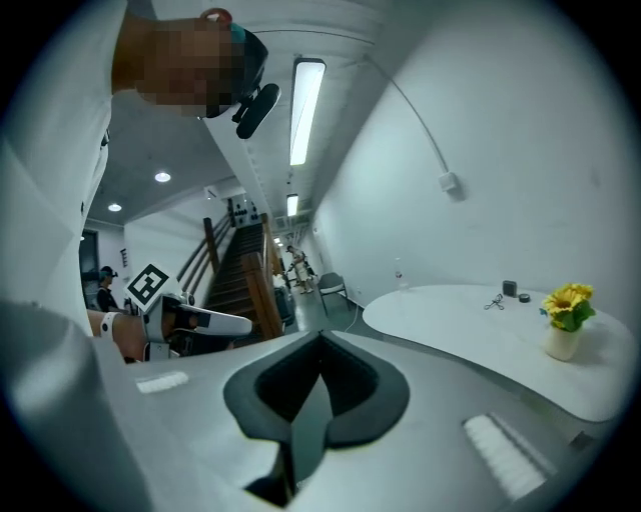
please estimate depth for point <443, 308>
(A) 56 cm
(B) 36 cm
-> (A) 56 cm
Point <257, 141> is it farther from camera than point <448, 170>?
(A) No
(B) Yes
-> (B) Yes
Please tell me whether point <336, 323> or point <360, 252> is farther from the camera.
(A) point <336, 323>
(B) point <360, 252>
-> (A) point <336, 323>
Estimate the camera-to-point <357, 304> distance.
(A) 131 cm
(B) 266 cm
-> (B) 266 cm
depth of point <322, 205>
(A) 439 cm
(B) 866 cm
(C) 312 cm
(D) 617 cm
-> (C) 312 cm
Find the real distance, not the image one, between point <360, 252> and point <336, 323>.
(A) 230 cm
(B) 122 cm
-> (B) 122 cm
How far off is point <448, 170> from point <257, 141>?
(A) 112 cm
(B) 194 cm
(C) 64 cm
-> (B) 194 cm
